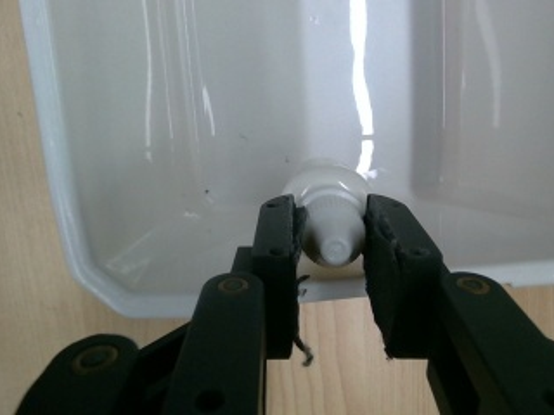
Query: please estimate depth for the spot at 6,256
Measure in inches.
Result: 9.1 in
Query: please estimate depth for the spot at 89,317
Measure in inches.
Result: 9.4 in
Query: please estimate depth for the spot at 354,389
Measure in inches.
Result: 9.8 in
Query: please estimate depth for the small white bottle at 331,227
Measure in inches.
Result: 3.8 in
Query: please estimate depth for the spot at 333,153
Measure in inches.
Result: 8.8 in
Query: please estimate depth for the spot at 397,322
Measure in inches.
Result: 3.0 in
